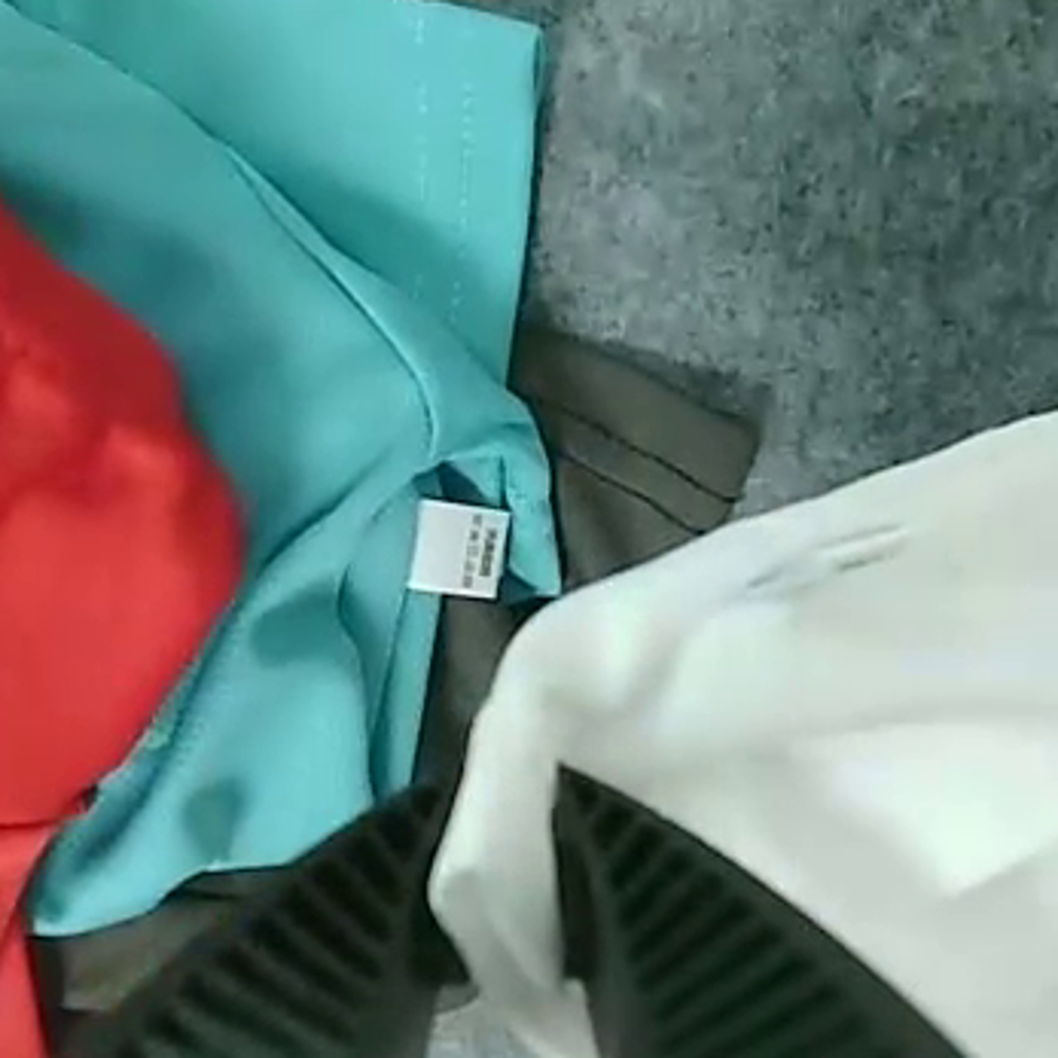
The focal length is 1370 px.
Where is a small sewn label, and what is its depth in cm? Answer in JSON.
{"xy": [461, 541], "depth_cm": 20.0}
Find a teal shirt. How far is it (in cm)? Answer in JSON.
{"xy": [278, 153], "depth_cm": 20.6}
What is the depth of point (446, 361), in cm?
19.4
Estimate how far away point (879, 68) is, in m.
0.20
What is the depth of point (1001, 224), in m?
0.21
